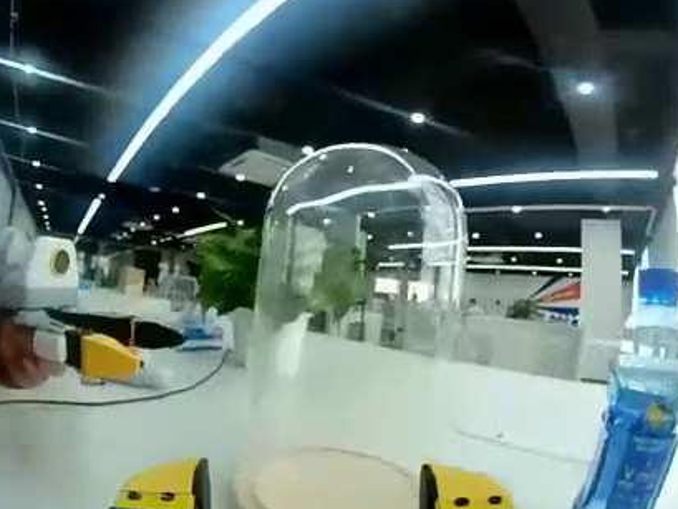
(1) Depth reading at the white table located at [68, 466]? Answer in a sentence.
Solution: It's about 0.18 metres away.
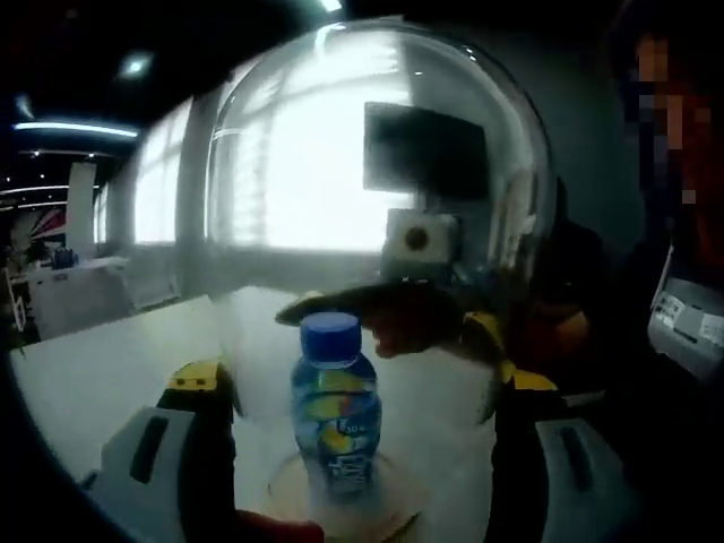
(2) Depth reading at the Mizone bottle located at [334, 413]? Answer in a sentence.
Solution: It's about 0.12 metres away.
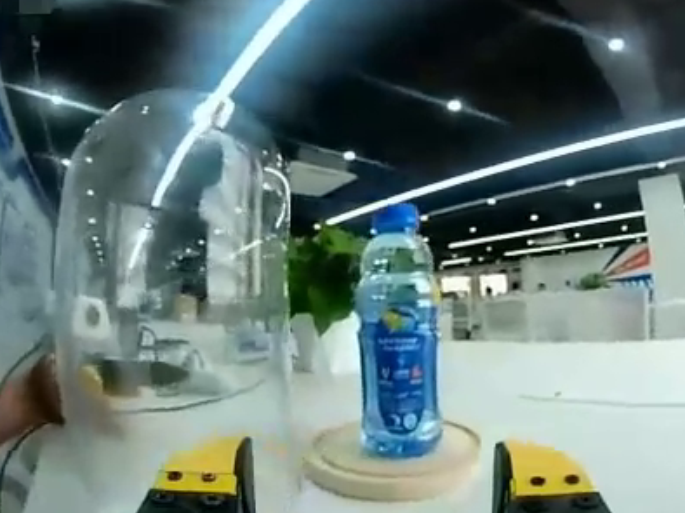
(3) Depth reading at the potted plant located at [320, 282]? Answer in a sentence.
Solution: It's about 0.71 metres away.
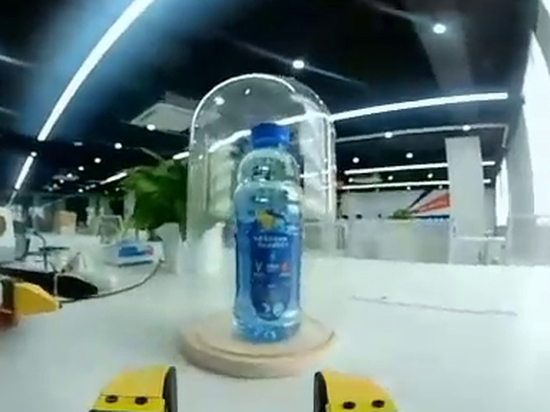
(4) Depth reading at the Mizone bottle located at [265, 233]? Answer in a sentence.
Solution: It's about 0.26 metres away.
